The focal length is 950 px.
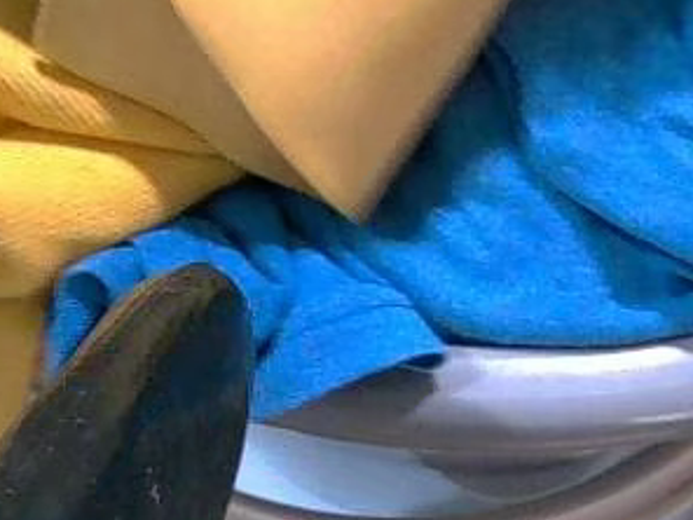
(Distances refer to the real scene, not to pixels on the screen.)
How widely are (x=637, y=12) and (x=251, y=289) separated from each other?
0.232ft

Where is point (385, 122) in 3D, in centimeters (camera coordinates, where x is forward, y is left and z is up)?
(12.1, -0.5, 1.8)

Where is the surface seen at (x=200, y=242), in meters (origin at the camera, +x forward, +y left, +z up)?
(0.142, 0.021, 0.002)

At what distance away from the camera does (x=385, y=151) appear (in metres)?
0.127

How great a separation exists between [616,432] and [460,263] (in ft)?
0.119

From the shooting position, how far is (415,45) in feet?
0.369

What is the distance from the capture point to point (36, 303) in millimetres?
151

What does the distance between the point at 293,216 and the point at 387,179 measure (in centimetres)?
1.9

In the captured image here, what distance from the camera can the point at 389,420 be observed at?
14.2 centimetres

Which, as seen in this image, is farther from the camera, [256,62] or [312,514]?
[312,514]

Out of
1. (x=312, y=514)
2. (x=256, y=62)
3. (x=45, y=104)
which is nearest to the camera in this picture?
(x=256, y=62)

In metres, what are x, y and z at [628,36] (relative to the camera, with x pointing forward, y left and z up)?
(0.138, -0.042, 0.034)

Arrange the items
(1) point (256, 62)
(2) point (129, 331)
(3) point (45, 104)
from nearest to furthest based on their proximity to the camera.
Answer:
(2) point (129, 331) → (1) point (256, 62) → (3) point (45, 104)

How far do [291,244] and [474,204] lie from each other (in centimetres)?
2.9

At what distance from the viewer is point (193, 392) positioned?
8.6 centimetres

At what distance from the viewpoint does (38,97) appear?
133 mm

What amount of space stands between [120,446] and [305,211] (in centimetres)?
7.9

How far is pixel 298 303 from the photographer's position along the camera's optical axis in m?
0.140

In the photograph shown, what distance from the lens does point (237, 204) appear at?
0.483 feet

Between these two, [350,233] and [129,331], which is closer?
[129,331]

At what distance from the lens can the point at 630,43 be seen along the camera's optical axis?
0.138 metres

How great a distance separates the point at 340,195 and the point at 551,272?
35 millimetres

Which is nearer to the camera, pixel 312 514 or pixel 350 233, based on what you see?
pixel 350 233
